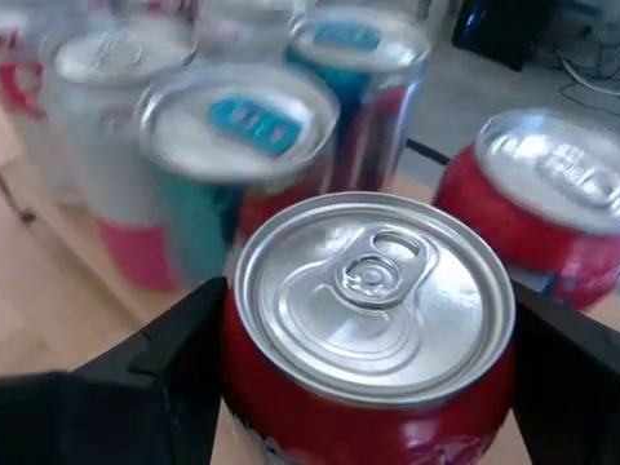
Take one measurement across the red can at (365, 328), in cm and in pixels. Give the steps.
Physical size ~ 5.5 cm
Opposite edges: (224, 328), (512, 328)
Size in pixels = 512 - 224 = 288 px
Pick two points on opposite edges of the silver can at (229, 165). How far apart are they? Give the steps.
Physical size ~ 5.0 cm
Opposite edges: (157, 186), (331, 137)
Size in pixels = sqrt((331 - 157)**2 + (186 - 137)**2) = 181 px
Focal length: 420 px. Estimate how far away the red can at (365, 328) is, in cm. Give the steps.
Distance from the camera = focal length * physical size / size in pixels = 420 * 5.5 / 288 = 8.0 cm
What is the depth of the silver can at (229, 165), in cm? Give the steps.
Distance from the camera = focal length * physical size / size in pixels = 420 * 5.0 / 181 = 11.6 cm
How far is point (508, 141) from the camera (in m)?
0.157
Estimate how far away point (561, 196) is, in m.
0.140
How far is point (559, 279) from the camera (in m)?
0.142
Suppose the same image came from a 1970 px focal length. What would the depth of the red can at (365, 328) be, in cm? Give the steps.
Distance from the camera = focal length * physical size / size in pixels = 1970 * 5.5 / 288 = 37.6 cm
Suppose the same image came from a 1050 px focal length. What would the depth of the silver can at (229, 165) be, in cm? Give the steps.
Distance from the camera = focal length * physical size / size in pixels = 1050 * 5.0 / 181 = 29.0 cm
